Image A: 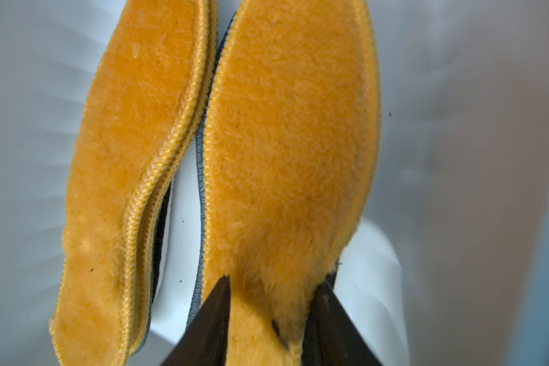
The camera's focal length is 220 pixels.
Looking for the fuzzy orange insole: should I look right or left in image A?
left

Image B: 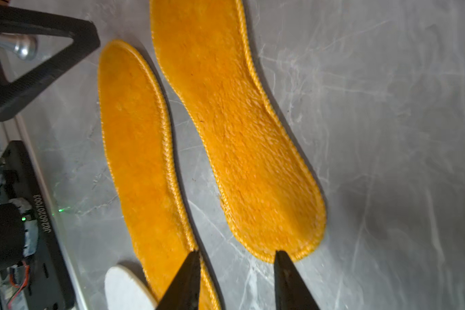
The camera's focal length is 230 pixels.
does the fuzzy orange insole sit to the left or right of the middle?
left

